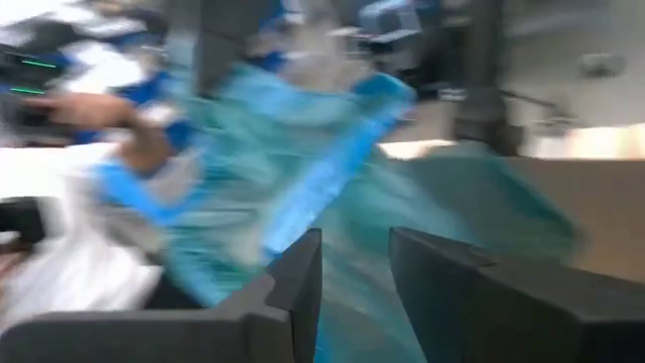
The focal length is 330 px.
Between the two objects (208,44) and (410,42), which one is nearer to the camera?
(208,44)

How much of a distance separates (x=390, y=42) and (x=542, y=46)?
3.753 feet

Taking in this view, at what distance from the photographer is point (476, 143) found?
0.414 meters

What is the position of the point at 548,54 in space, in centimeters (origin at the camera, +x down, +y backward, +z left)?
(-91.9, -229.8, -160.5)

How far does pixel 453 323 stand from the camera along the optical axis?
0.069m

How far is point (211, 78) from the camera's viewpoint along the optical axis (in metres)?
0.168

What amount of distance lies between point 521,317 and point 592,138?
0.620m

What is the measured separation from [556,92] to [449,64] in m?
0.722

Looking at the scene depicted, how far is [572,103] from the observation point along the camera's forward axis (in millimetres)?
1799

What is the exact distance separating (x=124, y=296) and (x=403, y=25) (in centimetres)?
221.5

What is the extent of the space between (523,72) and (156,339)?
9.114 ft

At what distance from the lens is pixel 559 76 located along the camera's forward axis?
6.706ft

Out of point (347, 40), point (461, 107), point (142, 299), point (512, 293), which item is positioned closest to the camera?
point (512, 293)

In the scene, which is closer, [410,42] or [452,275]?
[452,275]

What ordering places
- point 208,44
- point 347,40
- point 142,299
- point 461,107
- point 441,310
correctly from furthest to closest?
point 347,40 > point 142,299 > point 461,107 > point 208,44 > point 441,310

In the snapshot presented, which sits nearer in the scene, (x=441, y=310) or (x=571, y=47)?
(x=441, y=310)

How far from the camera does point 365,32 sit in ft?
7.675

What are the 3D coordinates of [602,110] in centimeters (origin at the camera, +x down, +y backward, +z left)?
(-38.0, -166.6, -143.9)

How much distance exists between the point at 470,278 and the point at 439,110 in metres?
2.472

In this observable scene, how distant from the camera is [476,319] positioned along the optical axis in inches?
2.42

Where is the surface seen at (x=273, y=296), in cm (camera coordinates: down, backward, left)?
(2.1, -6.0, 0.9)

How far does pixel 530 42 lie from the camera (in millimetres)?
2539

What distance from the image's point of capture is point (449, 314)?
0.071 metres
